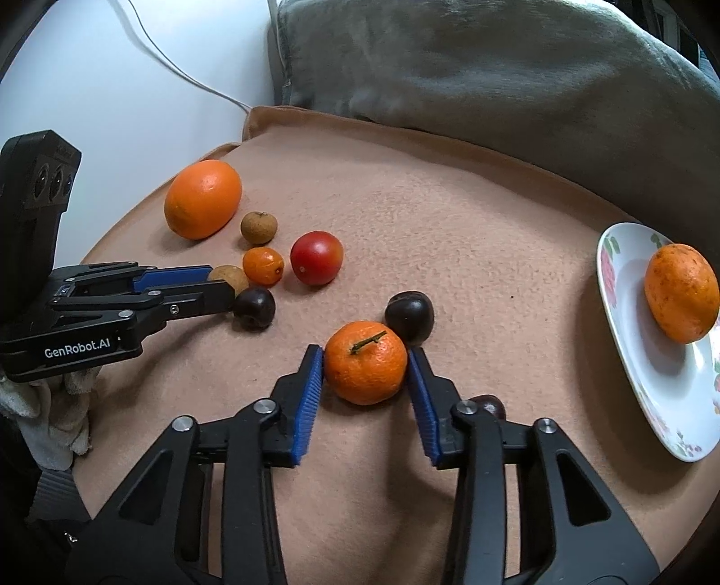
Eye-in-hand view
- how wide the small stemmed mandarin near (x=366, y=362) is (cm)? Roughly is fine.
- approximately 3 cm
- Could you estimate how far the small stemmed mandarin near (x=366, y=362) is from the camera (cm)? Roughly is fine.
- approximately 10 cm
